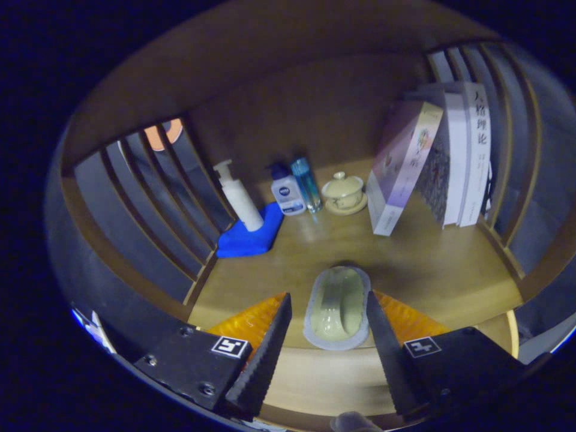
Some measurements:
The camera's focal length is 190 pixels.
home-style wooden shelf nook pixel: <325, 108>
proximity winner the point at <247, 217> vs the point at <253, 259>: the point at <253, 259>
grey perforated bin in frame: no
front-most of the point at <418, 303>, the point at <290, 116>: the point at <418, 303>
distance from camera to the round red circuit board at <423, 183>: no round red circuit board in this image
